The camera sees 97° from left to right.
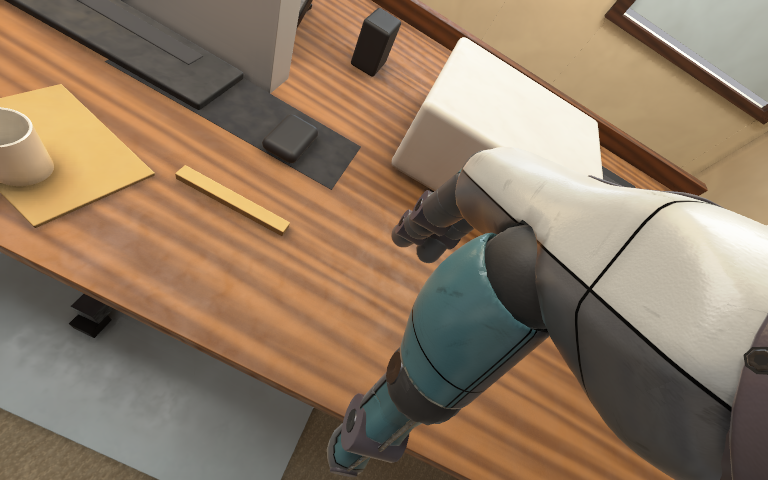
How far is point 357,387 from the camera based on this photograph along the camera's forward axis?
0.611 metres

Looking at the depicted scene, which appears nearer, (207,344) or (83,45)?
(207,344)

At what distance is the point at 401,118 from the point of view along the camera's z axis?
3.525 ft

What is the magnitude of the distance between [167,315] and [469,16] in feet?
10.097

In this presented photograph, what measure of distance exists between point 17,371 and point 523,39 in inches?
134.72

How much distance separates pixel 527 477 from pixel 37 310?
4.792 feet

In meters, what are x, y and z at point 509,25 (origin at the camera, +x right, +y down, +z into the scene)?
(0.991, -1.693, 2.679)

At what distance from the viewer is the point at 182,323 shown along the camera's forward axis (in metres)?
0.561

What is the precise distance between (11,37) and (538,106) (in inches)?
49.30

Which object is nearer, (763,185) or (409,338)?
(409,338)

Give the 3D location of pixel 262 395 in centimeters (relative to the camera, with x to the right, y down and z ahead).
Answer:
(-42.6, 54.5, 119.0)

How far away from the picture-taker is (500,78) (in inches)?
38.33

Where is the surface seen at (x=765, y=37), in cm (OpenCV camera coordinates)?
(250.8, -133.1, 223.1)

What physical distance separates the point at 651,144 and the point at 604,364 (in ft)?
12.401

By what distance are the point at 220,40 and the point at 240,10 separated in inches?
4.40

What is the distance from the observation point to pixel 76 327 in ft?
3.463

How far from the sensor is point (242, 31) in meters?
0.806

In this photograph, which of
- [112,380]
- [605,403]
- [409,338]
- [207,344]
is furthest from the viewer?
[112,380]

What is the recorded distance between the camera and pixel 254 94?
0.885 m

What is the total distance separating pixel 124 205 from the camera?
2.043 feet

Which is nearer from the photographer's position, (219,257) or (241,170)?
(219,257)

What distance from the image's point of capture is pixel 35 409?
967 mm

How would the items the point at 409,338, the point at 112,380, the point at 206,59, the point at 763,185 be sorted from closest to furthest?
the point at 409,338 < the point at 206,59 < the point at 112,380 < the point at 763,185
